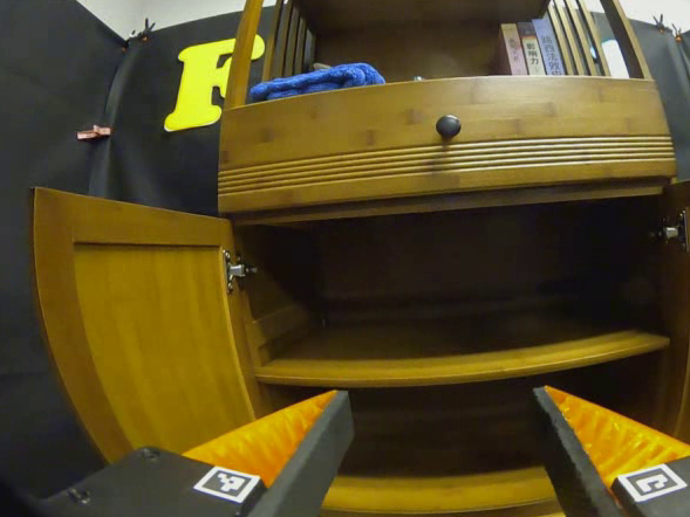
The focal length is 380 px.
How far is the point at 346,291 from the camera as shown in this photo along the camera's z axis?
0.80 m

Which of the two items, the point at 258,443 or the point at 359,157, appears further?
the point at 359,157

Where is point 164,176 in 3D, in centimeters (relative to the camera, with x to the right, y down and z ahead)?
(-51.1, -23.5, 93.2)

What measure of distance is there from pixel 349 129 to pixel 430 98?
0.10 meters

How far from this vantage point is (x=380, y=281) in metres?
0.79

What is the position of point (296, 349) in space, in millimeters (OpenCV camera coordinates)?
(-83, 166, 593)

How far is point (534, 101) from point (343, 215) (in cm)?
26.8

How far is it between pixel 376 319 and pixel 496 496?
461 mm

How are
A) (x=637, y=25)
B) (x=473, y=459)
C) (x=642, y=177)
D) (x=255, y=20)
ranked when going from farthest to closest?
(x=637, y=25) > (x=473, y=459) > (x=255, y=20) > (x=642, y=177)

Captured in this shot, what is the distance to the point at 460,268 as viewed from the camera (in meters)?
0.75

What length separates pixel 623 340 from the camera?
36.1 centimetres

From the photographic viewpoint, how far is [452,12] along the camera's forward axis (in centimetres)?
68.5

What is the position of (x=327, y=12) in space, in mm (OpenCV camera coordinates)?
(-84, -646, 709)

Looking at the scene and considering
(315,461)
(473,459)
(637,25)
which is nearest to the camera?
(315,461)

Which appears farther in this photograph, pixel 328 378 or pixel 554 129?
pixel 328 378

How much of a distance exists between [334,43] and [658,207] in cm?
85.8

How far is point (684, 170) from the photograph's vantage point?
79.0cm

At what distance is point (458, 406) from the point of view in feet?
2.45

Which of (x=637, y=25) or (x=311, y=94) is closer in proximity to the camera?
(x=311, y=94)

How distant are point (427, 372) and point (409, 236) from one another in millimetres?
415

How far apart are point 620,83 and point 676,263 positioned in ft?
0.86

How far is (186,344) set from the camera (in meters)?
0.33

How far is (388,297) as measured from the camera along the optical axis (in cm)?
78.6
